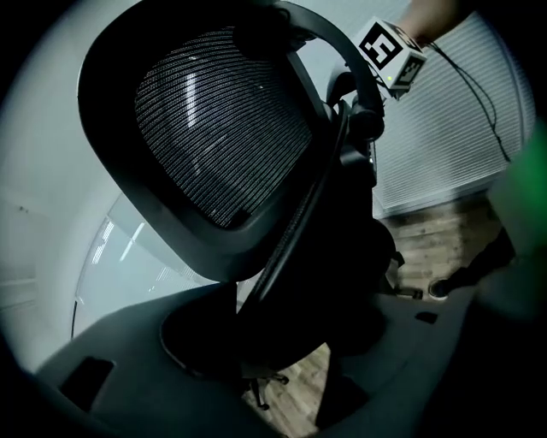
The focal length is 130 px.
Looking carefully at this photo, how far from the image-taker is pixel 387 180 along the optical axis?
68.1 cm

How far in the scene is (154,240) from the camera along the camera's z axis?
3.732 ft

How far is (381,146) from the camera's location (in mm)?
553

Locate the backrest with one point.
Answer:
(222, 127)

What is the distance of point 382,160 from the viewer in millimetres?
610

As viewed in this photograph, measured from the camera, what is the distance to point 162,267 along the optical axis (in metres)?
1.13
